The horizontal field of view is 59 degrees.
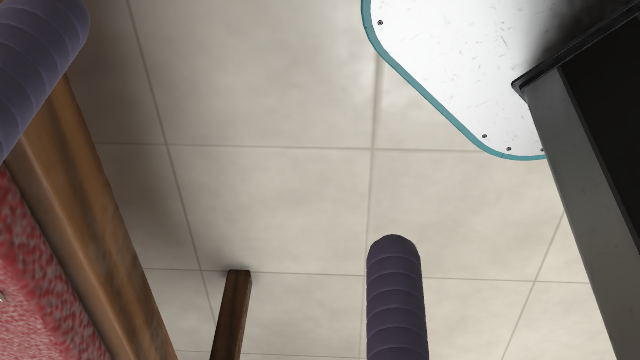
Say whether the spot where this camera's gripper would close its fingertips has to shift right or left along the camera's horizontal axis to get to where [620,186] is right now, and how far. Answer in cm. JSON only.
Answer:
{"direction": "right", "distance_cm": 34.1}

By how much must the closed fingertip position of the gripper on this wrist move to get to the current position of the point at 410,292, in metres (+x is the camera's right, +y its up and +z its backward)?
(0.020, -0.059, -0.020)

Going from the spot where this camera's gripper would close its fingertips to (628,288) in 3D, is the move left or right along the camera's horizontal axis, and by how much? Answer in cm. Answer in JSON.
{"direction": "right", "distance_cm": 31.0}

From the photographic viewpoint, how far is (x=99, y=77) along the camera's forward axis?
1233mm

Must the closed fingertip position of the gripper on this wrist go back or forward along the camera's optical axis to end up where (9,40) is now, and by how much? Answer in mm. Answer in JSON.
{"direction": "back", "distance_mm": 35}

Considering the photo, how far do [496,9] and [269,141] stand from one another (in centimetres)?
67.0

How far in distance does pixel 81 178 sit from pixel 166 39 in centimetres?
75.9

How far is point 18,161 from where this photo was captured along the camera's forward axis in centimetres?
40.1

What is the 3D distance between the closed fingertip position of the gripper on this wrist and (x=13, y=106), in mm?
73

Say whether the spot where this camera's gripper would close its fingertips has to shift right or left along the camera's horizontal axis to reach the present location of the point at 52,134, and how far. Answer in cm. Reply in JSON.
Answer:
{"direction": "left", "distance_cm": 20.5}

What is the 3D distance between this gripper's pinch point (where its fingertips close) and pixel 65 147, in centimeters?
36.4

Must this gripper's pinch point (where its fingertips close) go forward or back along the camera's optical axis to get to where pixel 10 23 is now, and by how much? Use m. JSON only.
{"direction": "back", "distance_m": 0.032}

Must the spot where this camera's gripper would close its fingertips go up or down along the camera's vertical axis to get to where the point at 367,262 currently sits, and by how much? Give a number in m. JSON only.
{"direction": "down", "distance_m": 0.053}

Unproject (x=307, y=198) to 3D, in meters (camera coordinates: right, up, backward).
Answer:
(-0.033, -0.048, -1.466)

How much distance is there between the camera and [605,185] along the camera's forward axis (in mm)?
662

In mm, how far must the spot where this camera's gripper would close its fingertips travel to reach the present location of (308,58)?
1058

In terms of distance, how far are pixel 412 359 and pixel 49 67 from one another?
0.108 meters

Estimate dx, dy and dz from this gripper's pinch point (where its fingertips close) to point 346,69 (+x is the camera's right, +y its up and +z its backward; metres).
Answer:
(0.051, 0.206, -1.047)

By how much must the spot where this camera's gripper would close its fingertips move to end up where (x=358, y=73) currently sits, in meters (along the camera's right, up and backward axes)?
(0.077, 0.199, -1.053)

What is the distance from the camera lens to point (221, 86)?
4.045 ft
